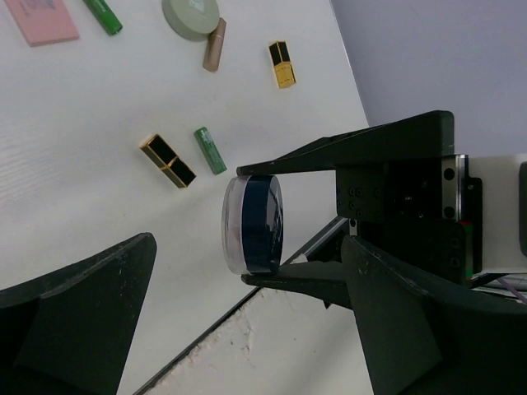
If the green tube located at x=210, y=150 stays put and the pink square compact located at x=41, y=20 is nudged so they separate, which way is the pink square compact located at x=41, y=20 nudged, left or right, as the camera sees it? Left.
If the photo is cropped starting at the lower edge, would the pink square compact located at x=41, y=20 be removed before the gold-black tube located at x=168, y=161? No.
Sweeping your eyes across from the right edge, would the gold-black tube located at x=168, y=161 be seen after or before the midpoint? After.
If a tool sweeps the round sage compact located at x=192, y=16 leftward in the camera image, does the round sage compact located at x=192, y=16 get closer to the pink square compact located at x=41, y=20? Yes.
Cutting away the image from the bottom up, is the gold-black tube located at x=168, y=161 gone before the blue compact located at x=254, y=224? No.
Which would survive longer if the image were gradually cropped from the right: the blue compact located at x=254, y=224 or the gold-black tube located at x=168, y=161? The gold-black tube.
